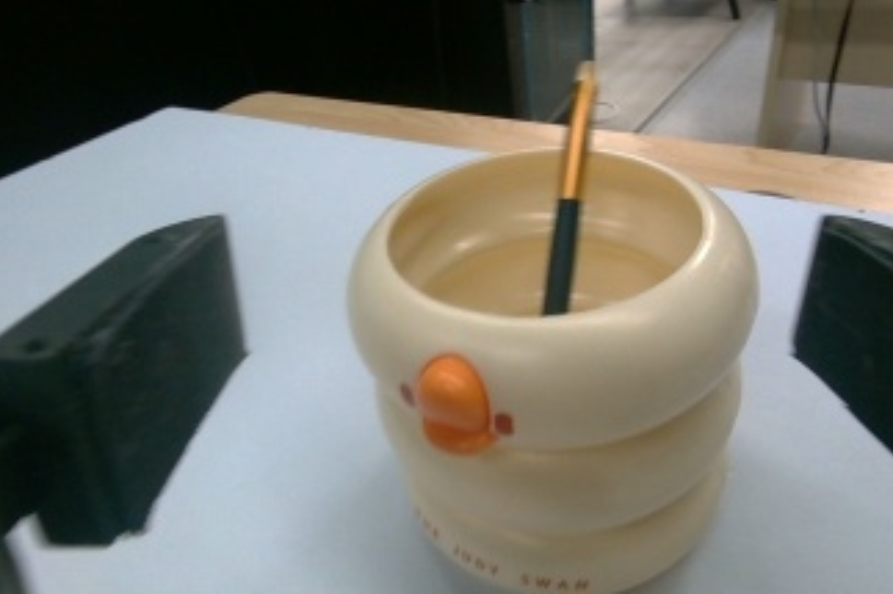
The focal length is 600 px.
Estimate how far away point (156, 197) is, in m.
0.43
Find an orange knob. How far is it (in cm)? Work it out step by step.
Location: (452, 393)
Edges: (446, 354), (460, 453)
Apparent size = √((460 − 446)² + (453 − 354)²) = 100 px
Real size ≈ 2.1 cm
Depth = focal length × real size / apparent size = 600 × 2.1 / 100 = 12.6 cm
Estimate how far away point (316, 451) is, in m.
0.22
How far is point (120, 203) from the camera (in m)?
0.43
